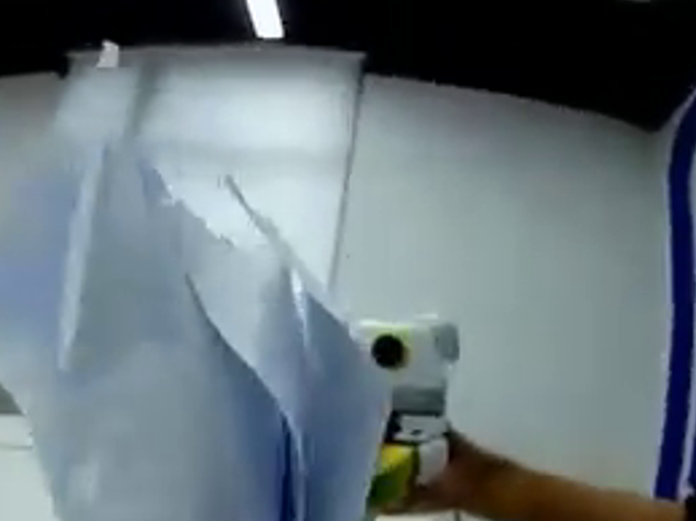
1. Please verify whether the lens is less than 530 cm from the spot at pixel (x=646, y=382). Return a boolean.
True
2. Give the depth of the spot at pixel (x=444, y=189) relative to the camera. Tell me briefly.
About 259 cm.
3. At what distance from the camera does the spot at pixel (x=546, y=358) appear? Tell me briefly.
Depth: 234 cm.
